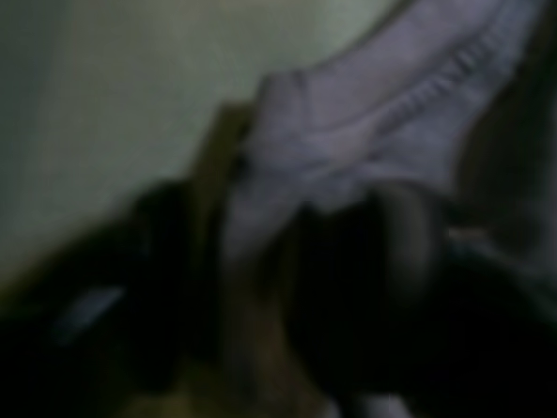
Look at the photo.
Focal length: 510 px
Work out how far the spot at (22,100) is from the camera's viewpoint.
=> 120 millimetres
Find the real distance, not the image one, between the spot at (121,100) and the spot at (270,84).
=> 38 millimetres
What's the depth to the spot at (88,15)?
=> 128 millimetres
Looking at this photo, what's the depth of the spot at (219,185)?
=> 126 millimetres
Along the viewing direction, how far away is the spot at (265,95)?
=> 135 millimetres
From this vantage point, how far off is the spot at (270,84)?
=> 136 millimetres
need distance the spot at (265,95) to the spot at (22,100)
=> 58 millimetres
